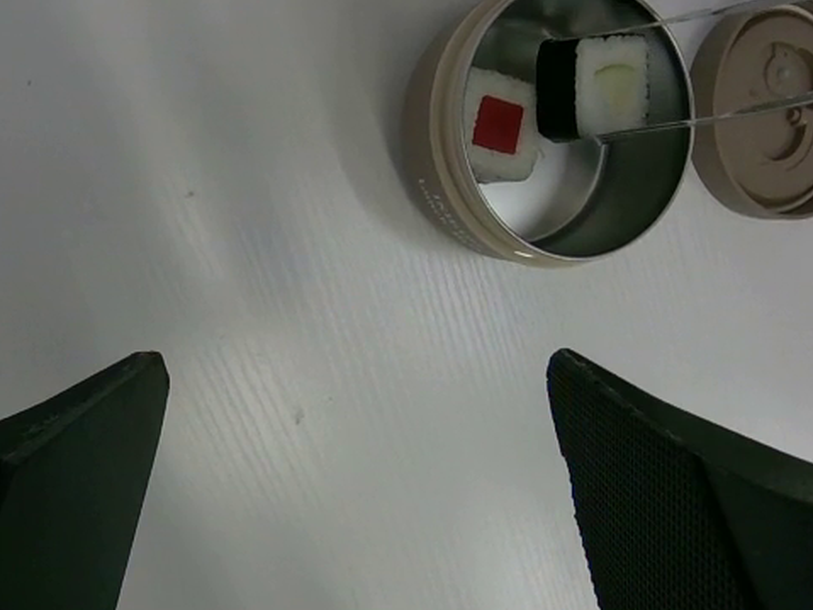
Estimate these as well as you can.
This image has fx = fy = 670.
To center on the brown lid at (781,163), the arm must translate right.
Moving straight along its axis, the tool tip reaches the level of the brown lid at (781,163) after 7.6 inches.
